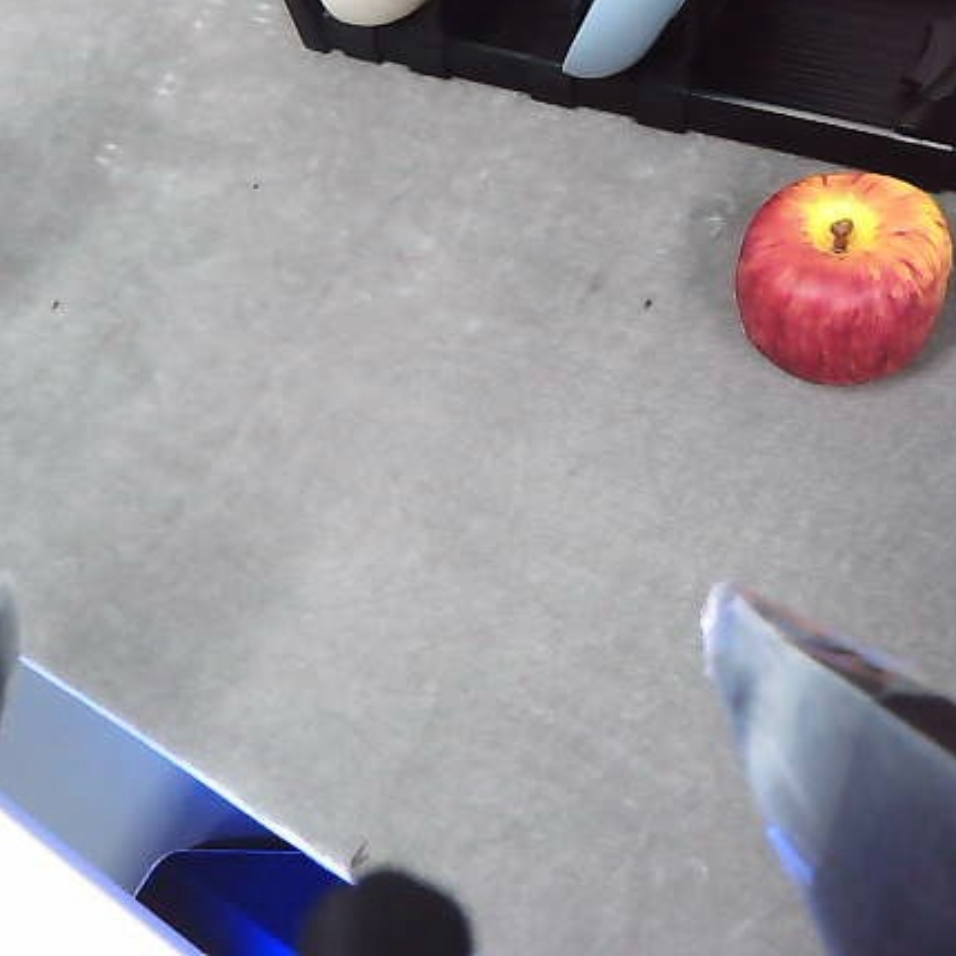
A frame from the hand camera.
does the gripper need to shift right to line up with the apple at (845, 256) Yes
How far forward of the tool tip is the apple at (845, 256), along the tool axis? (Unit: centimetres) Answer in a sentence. The remaining forward travel before the fingers are even with the apple at (845, 256) is 22.2 cm.
